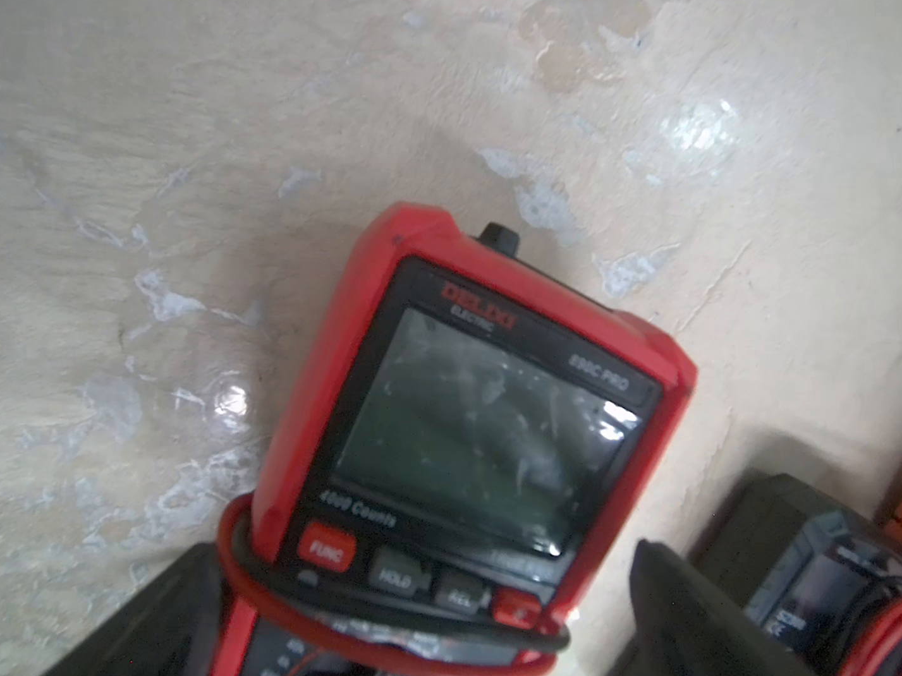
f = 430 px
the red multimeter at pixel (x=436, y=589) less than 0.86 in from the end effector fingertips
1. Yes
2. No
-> 1
